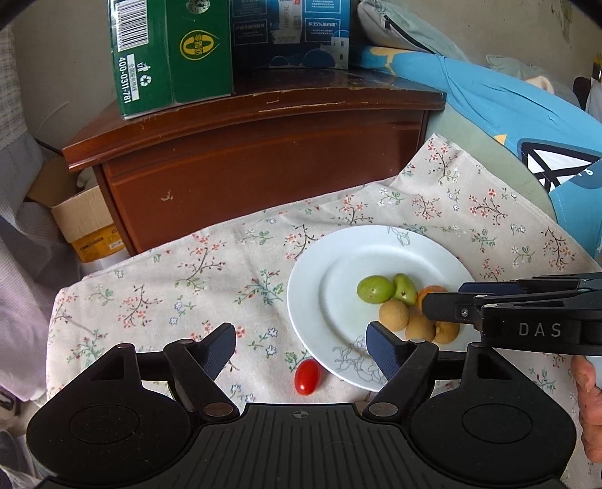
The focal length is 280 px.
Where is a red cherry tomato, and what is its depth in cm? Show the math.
Pixel: (307, 376)
Edges: (294, 374), (319, 379)
Size in the image = sqrt((319 - 294)^2 + (379 - 374)^2) = 25 px
Real size ≈ 2.0 cm
Depth = focal length * real size / size in the image = 280 * 2.0 / 25 = 22.4 cm
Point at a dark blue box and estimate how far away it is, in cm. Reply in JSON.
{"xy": [289, 34], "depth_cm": 39.1}
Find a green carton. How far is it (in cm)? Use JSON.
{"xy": [169, 52], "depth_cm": 18.0}
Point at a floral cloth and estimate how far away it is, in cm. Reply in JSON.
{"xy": [187, 285], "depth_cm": 28.4}
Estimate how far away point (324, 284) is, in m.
0.284
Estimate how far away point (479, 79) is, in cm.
26.4
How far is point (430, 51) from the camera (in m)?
0.350
